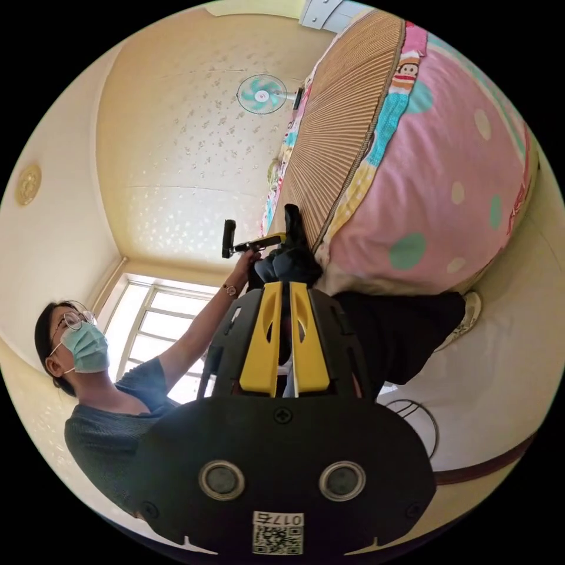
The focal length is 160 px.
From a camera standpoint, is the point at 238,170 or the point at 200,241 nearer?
the point at 238,170

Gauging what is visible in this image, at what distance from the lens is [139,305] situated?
219.8cm

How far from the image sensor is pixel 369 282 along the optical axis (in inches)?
11.17

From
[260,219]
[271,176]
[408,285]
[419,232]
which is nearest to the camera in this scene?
[419,232]

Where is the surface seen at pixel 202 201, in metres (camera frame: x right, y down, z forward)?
(-0.970, -1.088, 1.751)

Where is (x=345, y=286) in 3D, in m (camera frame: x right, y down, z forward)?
(0.120, -0.005, 0.297)

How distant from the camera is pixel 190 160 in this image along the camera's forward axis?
1336mm

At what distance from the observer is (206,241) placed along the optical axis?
2.22 meters

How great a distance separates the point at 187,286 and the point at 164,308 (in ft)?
1.78

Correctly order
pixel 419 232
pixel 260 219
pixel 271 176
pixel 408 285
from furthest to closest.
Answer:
pixel 260 219
pixel 271 176
pixel 408 285
pixel 419 232

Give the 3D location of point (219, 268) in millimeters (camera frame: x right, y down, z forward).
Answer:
(-1035, -361, 2642)

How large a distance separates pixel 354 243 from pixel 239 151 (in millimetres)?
1840

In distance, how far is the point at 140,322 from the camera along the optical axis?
2032 mm

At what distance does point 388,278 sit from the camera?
0.894 ft

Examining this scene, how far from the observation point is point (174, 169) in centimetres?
136.9

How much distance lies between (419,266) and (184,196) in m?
2.32

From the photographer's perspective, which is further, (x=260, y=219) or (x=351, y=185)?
(x=260, y=219)

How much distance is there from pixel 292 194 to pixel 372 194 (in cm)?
50.5

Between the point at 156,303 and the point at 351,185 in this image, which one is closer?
the point at 351,185

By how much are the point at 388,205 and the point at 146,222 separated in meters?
2.83

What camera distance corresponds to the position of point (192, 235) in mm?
2116

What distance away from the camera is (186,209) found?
1.81m

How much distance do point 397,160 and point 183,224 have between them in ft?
8.14
